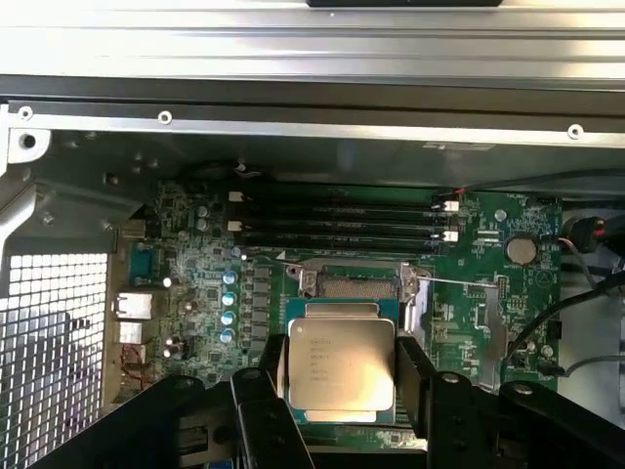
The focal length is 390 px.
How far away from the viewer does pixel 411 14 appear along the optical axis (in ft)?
0.996

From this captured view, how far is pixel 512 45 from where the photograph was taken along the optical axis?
0.294m

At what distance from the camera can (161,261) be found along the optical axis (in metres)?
0.288

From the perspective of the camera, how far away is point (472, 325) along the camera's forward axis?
0.904 ft

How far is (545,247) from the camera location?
0.276 metres

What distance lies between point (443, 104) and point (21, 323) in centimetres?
20.5

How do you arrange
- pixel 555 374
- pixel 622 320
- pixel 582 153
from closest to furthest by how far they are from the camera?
1. pixel 582 153
2. pixel 555 374
3. pixel 622 320

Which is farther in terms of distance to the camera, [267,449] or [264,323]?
[264,323]

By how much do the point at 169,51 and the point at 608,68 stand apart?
13.43 inches

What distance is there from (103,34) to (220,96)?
0.256 meters

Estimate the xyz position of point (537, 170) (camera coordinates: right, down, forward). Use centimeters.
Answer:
(12.6, -3.8, 21.3)

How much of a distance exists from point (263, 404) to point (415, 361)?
0.056m

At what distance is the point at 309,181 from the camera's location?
0.286 meters

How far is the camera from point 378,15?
30.6cm

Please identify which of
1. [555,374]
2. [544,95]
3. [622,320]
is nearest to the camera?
[544,95]

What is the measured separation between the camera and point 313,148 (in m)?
0.198

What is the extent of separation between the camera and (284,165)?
252mm

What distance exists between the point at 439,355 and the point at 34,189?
25.9 cm

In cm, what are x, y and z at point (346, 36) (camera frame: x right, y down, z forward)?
(2.7, -16.2, 30.7)

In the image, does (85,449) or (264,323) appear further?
(264,323)

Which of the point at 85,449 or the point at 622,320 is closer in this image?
the point at 85,449

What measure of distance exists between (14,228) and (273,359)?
116 mm

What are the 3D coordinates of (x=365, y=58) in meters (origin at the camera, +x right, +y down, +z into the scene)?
(0.043, -0.143, 0.303)
